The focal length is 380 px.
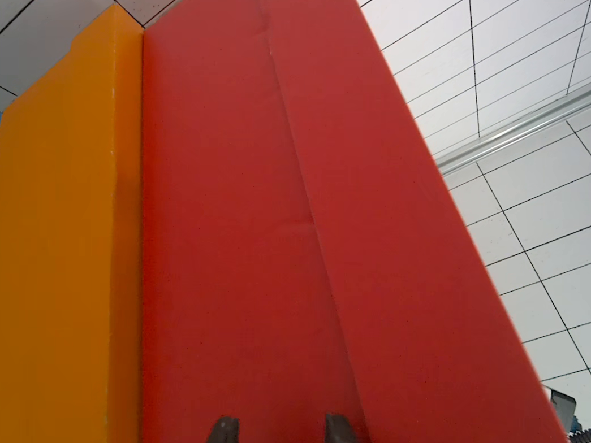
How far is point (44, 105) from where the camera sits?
224 mm

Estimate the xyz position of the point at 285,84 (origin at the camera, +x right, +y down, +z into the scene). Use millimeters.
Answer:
(-4, -50, 149)

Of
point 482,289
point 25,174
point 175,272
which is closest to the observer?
point 482,289

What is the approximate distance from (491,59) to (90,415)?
2.196 ft

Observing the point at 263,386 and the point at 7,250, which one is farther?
the point at 7,250

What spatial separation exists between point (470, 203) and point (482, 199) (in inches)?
0.81

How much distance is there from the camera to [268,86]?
15.7 cm

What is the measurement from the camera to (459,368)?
0.089 metres

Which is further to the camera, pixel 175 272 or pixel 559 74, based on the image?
pixel 559 74

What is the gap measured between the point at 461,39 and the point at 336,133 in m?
0.516

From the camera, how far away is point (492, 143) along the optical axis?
0.784 metres

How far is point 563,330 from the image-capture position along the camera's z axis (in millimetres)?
663

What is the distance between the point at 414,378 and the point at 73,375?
11.8 cm

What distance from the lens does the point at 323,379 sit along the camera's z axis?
106 mm

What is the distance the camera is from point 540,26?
575 millimetres

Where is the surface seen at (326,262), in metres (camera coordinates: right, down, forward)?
(0.009, 0.011, 0.114)

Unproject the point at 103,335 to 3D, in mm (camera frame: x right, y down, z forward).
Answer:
(-70, 39, 133)

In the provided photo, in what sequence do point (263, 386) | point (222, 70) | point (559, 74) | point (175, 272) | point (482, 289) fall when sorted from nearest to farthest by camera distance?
point (482, 289), point (263, 386), point (175, 272), point (222, 70), point (559, 74)

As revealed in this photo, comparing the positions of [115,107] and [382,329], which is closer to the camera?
[382,329]

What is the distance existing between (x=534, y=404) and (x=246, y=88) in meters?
0.140

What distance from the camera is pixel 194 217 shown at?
15.3cm

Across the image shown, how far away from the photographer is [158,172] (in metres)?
0.175

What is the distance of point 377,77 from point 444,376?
0.086m
